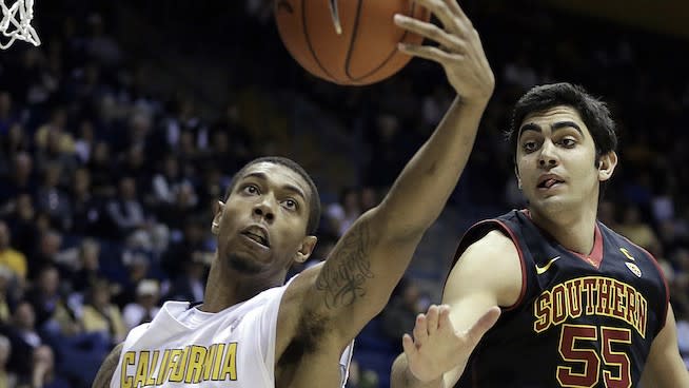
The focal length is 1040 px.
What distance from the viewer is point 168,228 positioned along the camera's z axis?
9.63 metres

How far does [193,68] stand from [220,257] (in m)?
10.7

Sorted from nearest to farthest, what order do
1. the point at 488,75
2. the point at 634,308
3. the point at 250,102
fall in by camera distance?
the point at 488,75 < the point at 634,308 < the point at 250,102

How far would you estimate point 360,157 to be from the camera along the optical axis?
43.1 feet

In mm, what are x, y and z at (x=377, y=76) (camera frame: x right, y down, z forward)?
(87, -309, 2750)

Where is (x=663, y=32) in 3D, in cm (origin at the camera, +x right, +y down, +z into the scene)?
(532, -270, 1744)

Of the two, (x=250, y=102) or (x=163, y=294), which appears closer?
(x=163, y=294)

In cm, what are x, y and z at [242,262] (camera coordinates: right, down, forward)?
(-32, 22, 332)

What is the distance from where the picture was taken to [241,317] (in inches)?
122

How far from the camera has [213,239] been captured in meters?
9.94

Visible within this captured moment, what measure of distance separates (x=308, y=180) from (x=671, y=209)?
11.1 metres

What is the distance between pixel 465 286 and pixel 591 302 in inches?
17.9

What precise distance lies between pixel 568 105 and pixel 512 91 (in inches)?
459

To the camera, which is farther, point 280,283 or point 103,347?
point 103,347

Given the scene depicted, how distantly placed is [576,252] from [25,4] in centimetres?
223

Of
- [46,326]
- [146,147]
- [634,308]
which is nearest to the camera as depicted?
[634,308]

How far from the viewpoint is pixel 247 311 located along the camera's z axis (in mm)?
3107

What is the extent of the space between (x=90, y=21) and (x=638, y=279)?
382 inches

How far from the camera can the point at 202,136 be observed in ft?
37.1

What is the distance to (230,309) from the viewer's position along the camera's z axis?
10.6 ft

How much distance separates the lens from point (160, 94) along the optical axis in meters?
12.7

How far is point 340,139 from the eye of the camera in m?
13.5

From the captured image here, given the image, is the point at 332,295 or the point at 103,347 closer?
the point at 332,295
